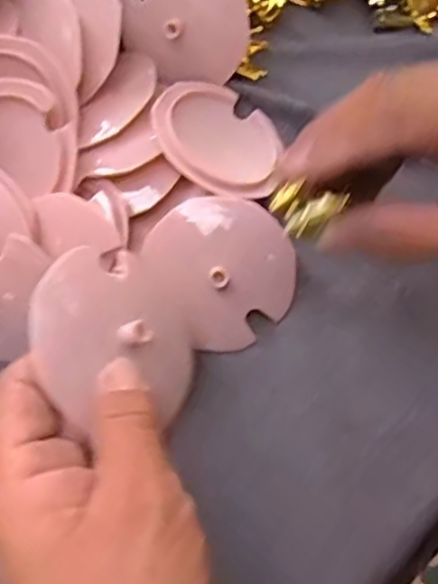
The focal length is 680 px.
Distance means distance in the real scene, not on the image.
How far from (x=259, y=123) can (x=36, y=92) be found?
4.90 inches

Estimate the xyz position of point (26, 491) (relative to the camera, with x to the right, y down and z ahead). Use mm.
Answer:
(-59, 61, 212)

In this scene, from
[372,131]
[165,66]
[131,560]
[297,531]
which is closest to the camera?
[131,560]

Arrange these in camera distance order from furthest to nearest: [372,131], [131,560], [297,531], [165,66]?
[165,66] → [297,531] → [372,131] → [131,560]

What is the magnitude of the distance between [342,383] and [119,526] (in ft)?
0.55

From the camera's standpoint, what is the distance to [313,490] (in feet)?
1.10

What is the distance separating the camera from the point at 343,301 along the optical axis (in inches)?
13.66

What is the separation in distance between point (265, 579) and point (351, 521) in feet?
0.16

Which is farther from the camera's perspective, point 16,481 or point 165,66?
point 165,66

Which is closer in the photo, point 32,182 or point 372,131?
point 372,131

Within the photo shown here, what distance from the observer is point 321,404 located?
1.129ft

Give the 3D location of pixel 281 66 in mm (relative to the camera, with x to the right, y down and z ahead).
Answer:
(38, -136, 397)

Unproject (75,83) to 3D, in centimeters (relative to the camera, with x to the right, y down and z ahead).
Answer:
(-7.4, -10.8, 34.3)

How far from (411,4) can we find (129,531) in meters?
0.33

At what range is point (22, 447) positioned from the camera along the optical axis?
21.9cm

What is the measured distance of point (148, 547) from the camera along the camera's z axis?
205 mm

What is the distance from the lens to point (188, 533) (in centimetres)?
21.5

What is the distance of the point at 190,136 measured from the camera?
1.154 feet

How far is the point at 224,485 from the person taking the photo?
0.33 m

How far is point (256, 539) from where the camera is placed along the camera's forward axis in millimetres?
325

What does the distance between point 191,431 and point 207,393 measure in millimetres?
19

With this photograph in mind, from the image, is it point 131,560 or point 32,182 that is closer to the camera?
point 131,560

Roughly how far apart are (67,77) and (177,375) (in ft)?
0.55
